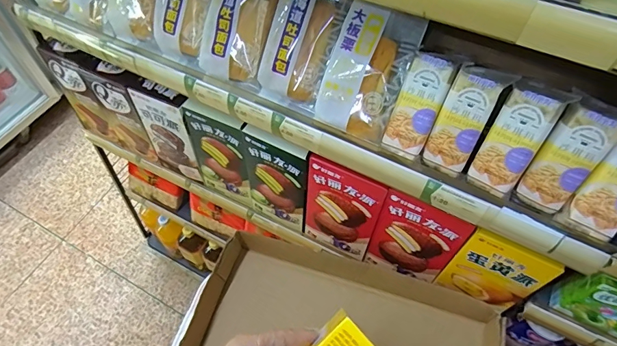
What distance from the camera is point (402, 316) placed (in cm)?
60.6

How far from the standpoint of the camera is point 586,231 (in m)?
0.40

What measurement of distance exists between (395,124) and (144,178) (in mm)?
780

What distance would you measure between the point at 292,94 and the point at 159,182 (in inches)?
25.10

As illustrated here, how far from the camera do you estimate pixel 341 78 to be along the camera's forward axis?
1.478 feet

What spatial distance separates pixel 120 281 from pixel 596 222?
4.479ft

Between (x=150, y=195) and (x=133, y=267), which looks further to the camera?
(x=133, y=267)

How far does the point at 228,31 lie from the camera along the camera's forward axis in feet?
1.65

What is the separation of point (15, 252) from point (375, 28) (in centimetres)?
153.0

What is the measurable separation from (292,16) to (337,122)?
0.461ft

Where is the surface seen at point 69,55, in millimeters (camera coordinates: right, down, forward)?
(-440, -217, 708)

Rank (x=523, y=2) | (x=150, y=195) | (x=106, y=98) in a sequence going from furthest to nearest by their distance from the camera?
(x=150, y=195)
(x=106, y=98)
(x=523, y=2)

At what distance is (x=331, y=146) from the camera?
496mm

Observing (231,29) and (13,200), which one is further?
(13,200)

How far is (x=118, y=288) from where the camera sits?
1.32m

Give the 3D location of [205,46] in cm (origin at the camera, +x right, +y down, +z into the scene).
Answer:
(-13.6, -16.8, 51.5)

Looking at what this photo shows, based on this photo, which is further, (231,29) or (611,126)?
(231,29)

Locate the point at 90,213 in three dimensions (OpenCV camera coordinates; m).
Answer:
(-0.835, 0.153, 1.476)

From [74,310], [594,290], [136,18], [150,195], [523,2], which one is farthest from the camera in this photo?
[74,310]

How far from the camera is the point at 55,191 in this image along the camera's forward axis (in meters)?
1.52

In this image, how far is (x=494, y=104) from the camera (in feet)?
1.34

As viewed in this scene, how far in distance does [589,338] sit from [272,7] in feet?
1.90

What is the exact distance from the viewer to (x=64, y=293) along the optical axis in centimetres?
130.8
